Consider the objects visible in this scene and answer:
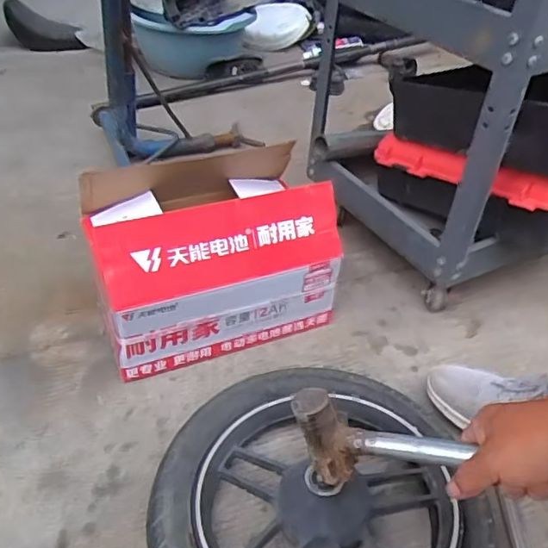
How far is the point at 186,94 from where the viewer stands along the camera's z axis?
1.469m

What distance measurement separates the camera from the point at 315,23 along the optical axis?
1.805 meters

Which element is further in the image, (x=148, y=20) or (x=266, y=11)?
(x=266, y=11)

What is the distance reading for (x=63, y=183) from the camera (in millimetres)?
1120

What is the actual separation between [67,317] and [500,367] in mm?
649

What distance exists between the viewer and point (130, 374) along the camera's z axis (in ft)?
2.449

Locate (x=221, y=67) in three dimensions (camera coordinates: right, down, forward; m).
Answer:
(-0.137, -0.540, 1.487)

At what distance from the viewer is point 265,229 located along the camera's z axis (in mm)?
737

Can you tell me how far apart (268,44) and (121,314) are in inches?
51.42

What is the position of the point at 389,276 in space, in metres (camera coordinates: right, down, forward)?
(0.200, 0.004, 0.977)

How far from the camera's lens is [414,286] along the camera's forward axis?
3.163 ft

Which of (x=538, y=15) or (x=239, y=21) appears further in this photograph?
(x=239, y=21)

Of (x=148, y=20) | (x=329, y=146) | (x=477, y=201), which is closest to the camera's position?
(x=477, y=201)

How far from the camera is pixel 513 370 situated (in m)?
0.833

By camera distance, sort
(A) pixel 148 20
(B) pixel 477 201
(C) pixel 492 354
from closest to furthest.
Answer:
1. (B) pixel 477 201
2. (C) pixel 492 354
3. (A) pixel 148 20

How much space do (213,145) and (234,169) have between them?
16.43 inches

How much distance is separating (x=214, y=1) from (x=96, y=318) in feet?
3.541

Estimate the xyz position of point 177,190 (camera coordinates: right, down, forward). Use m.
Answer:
(-0.145, -0.124, 0.846)

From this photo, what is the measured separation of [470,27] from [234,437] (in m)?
0.551

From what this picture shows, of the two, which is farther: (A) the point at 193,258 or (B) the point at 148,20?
(B) the point at 148,20

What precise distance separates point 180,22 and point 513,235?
102.6 cm

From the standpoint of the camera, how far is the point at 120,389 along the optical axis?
751mm

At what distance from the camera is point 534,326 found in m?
0.895
